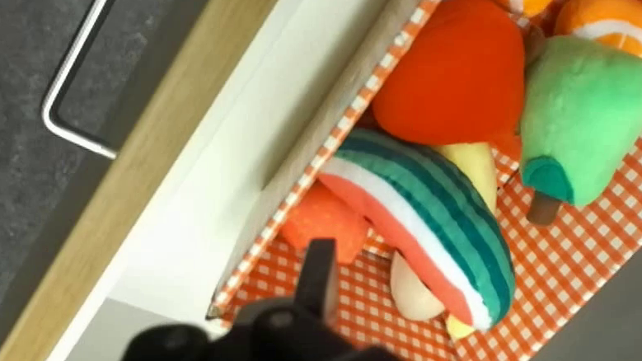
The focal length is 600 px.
[INFO] watermelon slice position in the image: (445, 229)
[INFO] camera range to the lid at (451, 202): No lid in view
